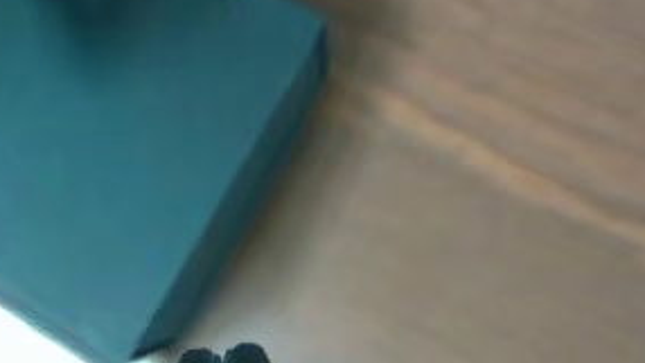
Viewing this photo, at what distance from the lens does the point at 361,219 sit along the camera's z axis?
1.351 feet

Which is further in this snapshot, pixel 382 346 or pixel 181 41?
pixel 382 346

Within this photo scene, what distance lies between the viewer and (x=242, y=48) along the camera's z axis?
338 millimetres

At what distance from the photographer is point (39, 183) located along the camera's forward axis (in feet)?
1.080

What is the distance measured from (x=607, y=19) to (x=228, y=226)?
0.237 metres

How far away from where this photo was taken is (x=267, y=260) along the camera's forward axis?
40.9 centimetres

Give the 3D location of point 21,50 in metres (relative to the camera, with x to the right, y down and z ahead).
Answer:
(-0.147, -0.064, 0.338)

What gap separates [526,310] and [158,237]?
198mm

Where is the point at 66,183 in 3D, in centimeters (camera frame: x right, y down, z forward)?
(-12.0, 0.1, 32.9)

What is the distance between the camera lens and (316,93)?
421 millimetres

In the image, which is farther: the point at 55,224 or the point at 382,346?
the point at 382,346

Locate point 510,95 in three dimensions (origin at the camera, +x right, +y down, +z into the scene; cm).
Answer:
(10.1, -4.8, 41.8)

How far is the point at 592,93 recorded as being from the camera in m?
0.417

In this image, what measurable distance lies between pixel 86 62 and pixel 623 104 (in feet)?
0.929

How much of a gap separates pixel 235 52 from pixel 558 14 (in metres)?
0.193

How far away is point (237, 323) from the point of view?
15.99 inches

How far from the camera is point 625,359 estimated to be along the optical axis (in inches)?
15.73

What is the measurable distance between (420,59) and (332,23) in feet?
0.177

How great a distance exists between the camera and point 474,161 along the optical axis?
1.359 ft

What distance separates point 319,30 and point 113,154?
111mm
